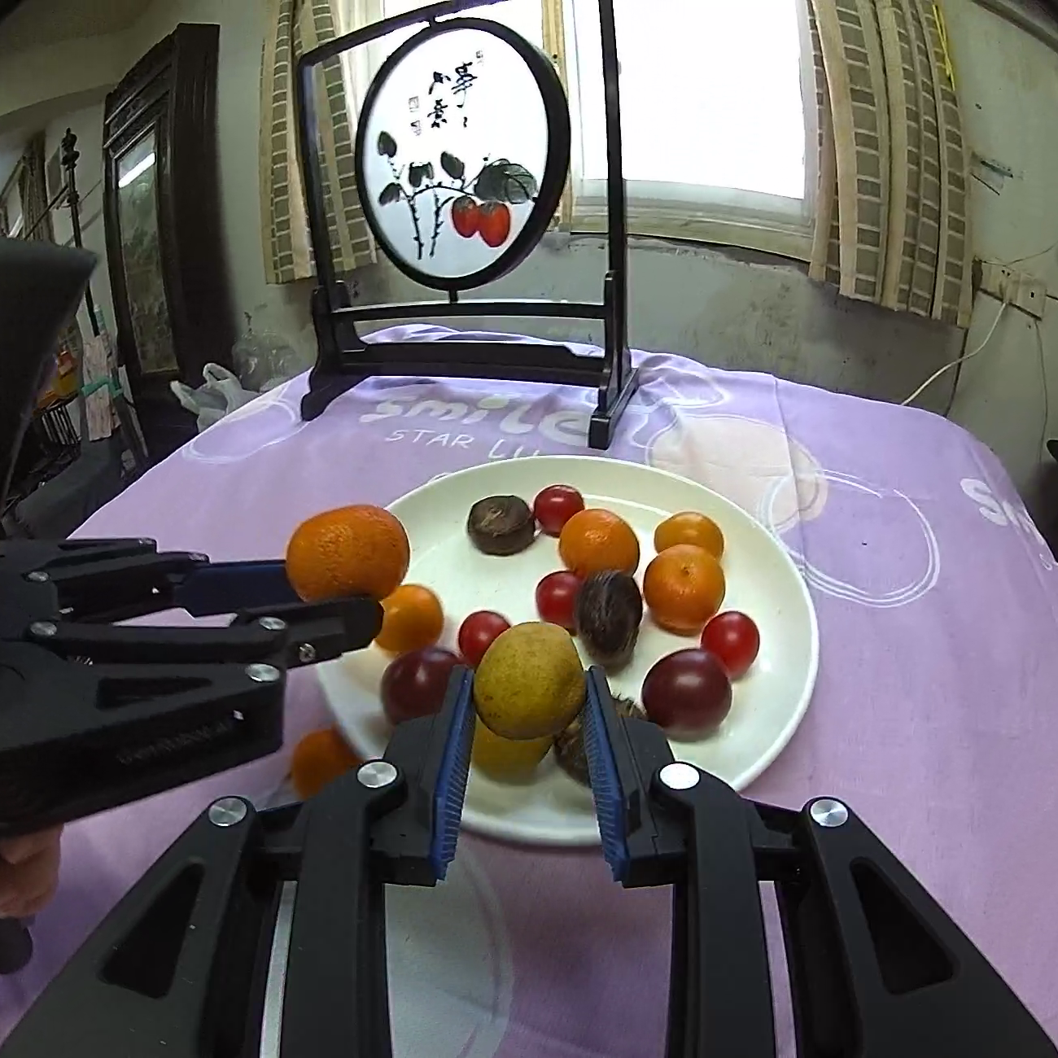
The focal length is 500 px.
(1) From the viewpoint of someone looking back toward the camera, is the orange fruit at (x=347, y=548) on their right or left?
Solution: right
(2) If a laser pointer's dot moved from the small round yellow-green fruit at (x=528, y=684) to the orange fruit at (x=347, y=548) on a screen displaying this picture, would it travel left or right?
Solution: left
